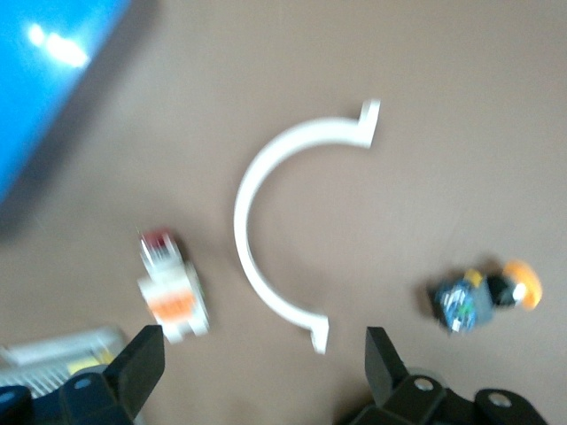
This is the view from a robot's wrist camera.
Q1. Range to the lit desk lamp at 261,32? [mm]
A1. I don't see any lit desk lamp in this image.

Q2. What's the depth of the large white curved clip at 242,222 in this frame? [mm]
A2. It's roughly 264 millimeters from the lens.

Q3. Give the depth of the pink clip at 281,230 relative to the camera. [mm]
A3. I don't see any pink clip in this image.

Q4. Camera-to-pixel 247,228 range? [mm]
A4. Looks like 280 millimeters.

